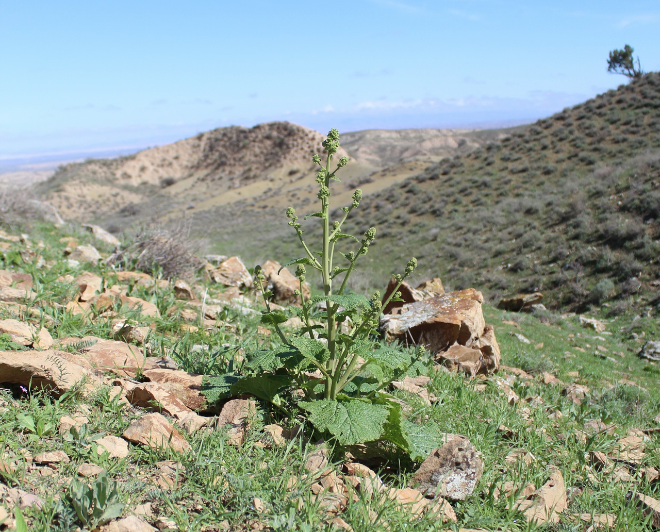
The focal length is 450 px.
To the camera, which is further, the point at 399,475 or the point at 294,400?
the point at 294,400

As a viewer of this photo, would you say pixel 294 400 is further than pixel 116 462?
Yes

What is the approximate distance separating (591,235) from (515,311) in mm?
4117

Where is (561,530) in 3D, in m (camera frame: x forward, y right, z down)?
(1.91, 0.99, 1.13)

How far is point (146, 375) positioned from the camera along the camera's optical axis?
2680 millimetres

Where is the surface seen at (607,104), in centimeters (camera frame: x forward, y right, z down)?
(2458, 1525, -885)

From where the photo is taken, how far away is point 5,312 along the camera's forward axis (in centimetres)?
326

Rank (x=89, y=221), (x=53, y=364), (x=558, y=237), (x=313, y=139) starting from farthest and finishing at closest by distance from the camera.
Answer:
1. (x=313, y=139)
2. (x=89, y=221)
3. (x=558, y=237)
4. (x=53, y=364)

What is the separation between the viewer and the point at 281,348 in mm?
2342

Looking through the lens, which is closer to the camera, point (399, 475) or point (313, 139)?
point (399, 475)

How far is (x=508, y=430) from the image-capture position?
8.91ft

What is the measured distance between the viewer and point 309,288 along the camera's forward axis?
6.50 meters

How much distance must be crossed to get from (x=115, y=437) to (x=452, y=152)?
183 ft

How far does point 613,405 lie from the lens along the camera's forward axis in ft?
14.0

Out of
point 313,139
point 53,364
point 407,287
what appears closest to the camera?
point 53,364

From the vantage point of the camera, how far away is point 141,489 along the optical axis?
1.78 m

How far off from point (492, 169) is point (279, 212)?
17.8 metres

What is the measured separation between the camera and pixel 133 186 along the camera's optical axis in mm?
55094

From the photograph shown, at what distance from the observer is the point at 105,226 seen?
30.9 m

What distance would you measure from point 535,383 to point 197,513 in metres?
3.83

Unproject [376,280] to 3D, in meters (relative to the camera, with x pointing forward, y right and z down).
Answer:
(14.05, 1.47, 0.46)

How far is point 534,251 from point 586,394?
958cm

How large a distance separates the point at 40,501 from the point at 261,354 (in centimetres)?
106
